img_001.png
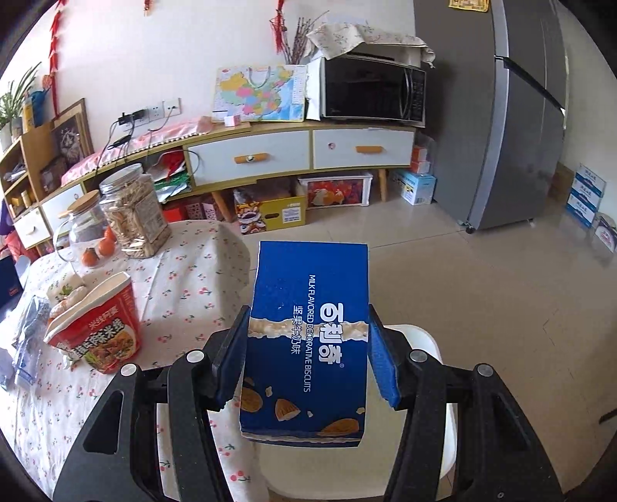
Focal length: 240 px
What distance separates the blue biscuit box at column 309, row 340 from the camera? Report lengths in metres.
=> Approximately 0.094 metres.
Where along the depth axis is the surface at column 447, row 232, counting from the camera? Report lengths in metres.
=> I'd say 0.921 metres.
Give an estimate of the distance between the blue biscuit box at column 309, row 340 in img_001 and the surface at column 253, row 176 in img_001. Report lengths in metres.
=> Straight line: 0.879 metres.
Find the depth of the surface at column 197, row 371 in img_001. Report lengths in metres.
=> Maybe 0.066 metres.
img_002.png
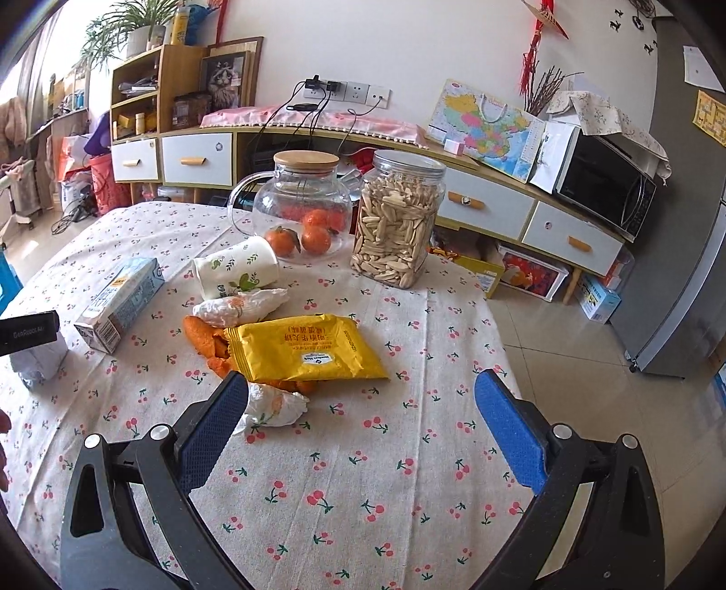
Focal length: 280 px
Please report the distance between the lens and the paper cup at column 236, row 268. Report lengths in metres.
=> 0.247 metres from the camera.
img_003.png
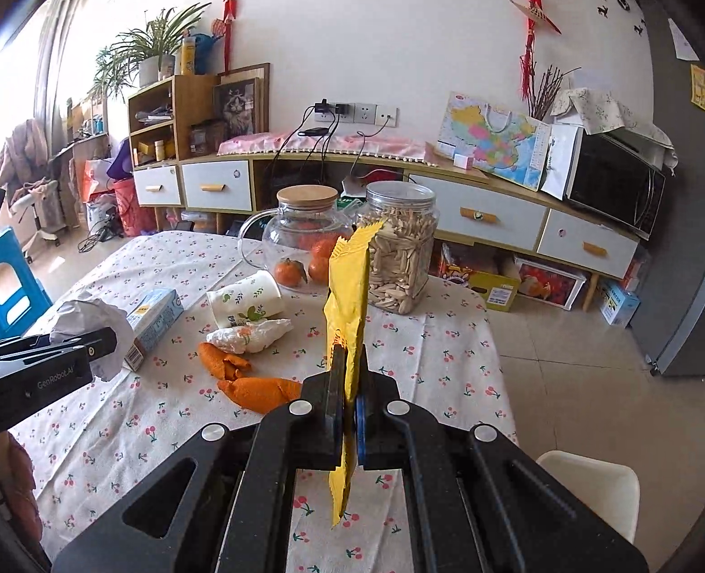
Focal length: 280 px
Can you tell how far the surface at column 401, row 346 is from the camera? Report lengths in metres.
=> 0.306 metres from the camera.
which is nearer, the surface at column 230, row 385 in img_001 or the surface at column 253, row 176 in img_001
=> The closer one is the surface at column 230, row 385 in img_001.
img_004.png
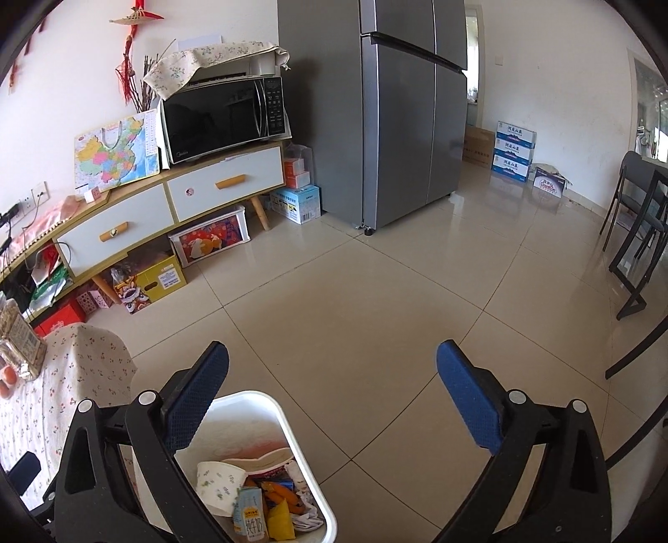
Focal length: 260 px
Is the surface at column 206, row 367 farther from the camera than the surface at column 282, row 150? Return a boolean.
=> false
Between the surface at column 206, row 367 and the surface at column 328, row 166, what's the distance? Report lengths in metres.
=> That's roughly 1.070 metres.
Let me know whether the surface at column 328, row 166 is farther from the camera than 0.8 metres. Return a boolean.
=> true
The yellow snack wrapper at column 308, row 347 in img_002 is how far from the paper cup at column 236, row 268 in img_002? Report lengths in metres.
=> Best guess: 0.107 metres.
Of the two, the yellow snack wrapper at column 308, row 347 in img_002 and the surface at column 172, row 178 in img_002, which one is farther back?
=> The surface at column 172, row 178 in img_002 lies farther out.
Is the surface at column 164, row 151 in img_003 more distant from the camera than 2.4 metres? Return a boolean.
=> false
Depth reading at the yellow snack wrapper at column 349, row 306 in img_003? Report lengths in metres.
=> Somewhere near 0.098 metres.
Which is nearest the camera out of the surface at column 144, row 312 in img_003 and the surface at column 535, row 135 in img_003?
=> Closer: the surface at column 144, row 312 in img_003
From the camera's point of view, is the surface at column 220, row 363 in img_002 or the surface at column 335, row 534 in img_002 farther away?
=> The surface at column 220, row 363 in img_002.
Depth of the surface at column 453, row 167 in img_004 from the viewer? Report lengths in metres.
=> It's roughly 1.274 metres from the lens.
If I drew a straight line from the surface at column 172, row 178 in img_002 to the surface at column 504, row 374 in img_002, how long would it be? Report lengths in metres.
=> It comes to 1.221 metres.
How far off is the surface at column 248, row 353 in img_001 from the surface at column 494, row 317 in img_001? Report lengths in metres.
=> Around 0.796 metres, point to point.
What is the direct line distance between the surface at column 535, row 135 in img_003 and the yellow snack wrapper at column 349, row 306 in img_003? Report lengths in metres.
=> I get 1.075 metres.
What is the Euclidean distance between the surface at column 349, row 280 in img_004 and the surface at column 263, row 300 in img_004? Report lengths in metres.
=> Somewhere around 0.287 metres.
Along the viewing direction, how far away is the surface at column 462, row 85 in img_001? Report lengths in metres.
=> It's 0.664 metres away.
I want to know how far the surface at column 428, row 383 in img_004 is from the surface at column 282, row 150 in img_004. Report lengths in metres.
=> Around 0.966 metres, point to point.
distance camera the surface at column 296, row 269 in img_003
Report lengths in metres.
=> Close to 0.377 metres.
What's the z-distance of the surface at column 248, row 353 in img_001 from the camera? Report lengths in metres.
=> 0.091 metres or so.
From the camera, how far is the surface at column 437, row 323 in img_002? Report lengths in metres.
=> Approximately 0.297 metres.
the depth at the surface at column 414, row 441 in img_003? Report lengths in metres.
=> 0.063 metres or so.
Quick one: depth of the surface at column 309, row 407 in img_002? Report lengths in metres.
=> Around 0.202 metres.
